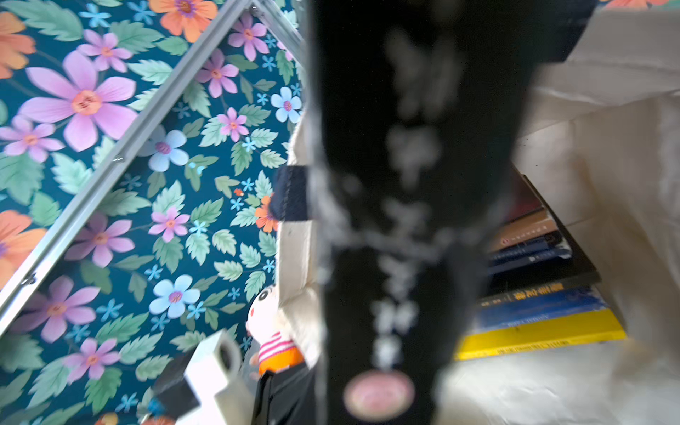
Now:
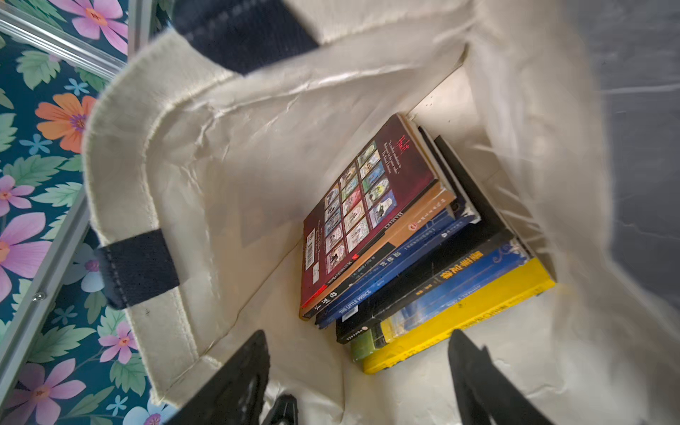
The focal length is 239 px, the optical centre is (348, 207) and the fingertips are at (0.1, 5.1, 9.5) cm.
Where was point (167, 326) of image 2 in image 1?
[296, 250]
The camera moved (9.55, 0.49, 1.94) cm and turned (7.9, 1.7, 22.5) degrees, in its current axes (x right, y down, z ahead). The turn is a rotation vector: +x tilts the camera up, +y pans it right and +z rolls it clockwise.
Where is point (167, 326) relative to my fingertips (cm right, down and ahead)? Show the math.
In image 1: (296, 250)
Lens distortion: small
Without the rotation = (296, 250) rotated by (-7.9, -1.7, -22.5) degrees = (314, 304)
Disparity in x = 314 − 167 = 147 px
Pixels from centre = 314 − 348 = -34 px
Depth = (focal length × move right − pixels from centre × move ahead) / disparity = (239 × 9.55 − (-34) × 1.94) / 147 = (2282.45 − (-65.96)) / 147 = 2348.41 / 147 = 16.0 cm
Right of the camera ≈ -12.3 cm
Down from the camera ≈ 7.4 cm
Offset = (right, down, depth) − fingertips = (-12.3, 7.4, 16.0) − (0.1, 5.1, 9.5) = (-12.4, 2.3, 6.5) cm
If I closed now, would that point be between the fingertips? no
